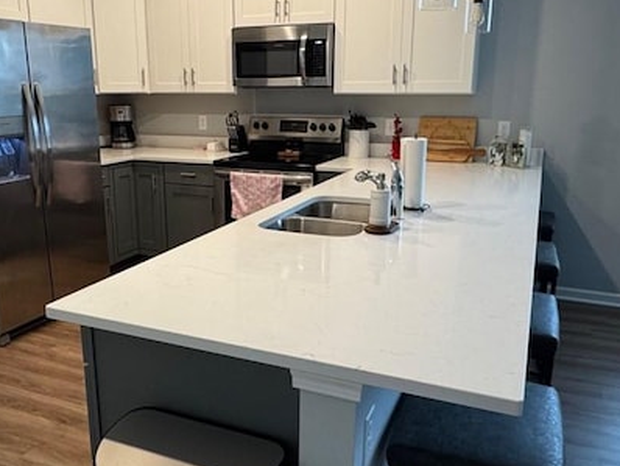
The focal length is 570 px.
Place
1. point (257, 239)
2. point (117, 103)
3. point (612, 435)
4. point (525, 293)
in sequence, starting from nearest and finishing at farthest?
point (525, 293), point (257, 239), point (612, 435), point (117, 103)

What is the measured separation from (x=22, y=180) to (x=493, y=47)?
3.05 metres

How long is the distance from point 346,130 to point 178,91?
1.35 meters

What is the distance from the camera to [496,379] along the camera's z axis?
3.44 feet

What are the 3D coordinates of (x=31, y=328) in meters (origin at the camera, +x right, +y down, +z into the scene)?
(-1.71, 0.59, 3.37)

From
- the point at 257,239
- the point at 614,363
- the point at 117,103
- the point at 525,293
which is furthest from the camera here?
the point at 117,103

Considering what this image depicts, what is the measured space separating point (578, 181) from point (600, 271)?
1.99ft

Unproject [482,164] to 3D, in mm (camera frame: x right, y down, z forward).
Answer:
(1098, -440, 3746)

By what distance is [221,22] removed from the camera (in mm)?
4094

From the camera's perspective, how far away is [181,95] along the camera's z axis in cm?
473

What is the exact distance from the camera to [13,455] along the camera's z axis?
7.15 feet

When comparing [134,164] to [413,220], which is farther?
[134,164]

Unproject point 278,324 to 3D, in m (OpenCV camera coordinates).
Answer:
(-0.07, 0.20, 1.26)

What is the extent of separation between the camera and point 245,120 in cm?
452

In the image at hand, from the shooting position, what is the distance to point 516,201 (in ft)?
8.52

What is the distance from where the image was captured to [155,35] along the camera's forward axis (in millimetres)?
4307

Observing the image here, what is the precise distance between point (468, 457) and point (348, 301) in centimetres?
44

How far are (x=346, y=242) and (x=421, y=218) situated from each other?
47cm

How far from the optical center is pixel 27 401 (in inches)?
101

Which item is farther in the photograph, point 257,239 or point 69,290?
point 69,290

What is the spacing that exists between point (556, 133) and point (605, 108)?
30cm

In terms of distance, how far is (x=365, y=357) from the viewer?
112cm
